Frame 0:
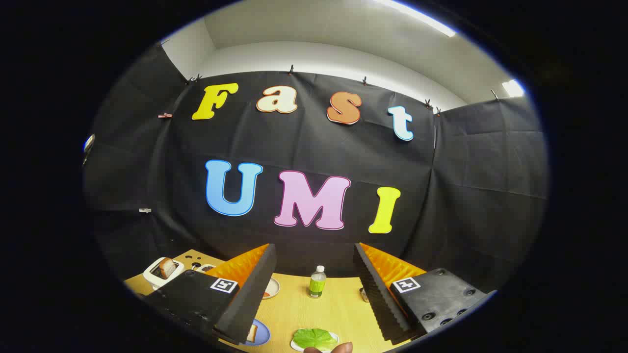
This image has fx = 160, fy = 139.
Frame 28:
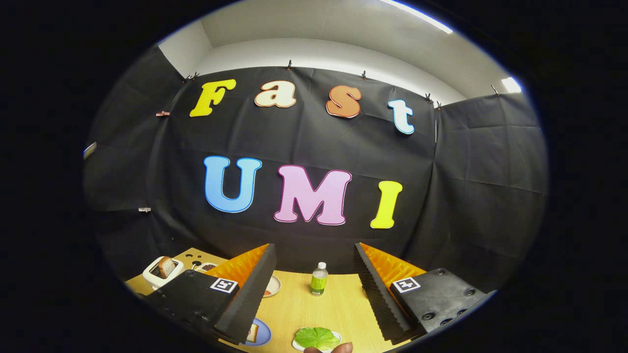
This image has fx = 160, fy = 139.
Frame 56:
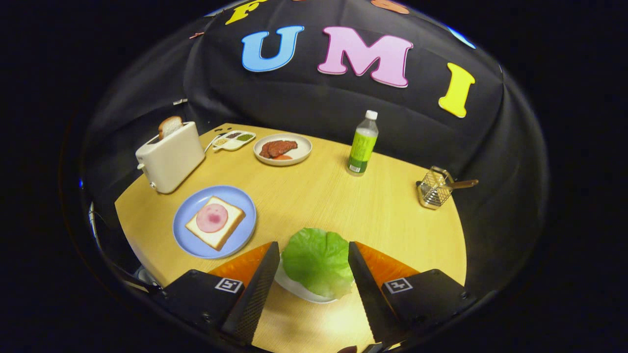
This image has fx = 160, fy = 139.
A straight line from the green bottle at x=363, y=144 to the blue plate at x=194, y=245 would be 49 cm long.
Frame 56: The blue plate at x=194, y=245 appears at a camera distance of 23 cm.
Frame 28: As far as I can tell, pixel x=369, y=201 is 78 cm from the camera.
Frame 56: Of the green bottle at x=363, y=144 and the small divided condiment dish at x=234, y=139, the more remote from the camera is the small divided condiment dish.
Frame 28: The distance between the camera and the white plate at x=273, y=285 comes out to 55 cm.
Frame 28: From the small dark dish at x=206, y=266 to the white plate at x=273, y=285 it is 36 cm.
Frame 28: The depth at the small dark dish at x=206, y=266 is 54 cm.
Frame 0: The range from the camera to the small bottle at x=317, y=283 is 50 cm.
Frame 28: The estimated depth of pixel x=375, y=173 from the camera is 79 cm.
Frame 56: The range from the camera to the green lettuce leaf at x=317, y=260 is 24 cm.
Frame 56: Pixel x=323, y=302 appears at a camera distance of 19 cm.
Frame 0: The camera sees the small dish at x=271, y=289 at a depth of 54 cm.
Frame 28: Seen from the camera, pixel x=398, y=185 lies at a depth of 80 cm.
